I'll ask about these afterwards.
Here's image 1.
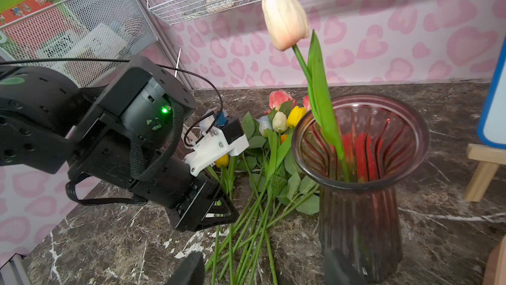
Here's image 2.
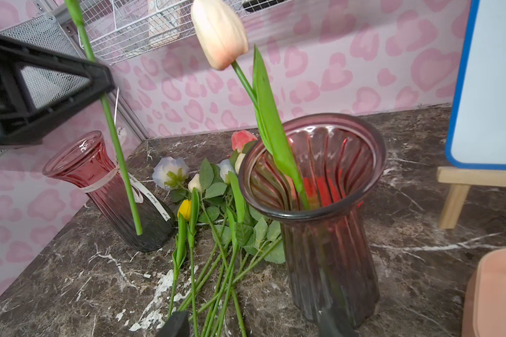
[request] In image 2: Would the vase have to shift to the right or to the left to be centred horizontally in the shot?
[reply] right
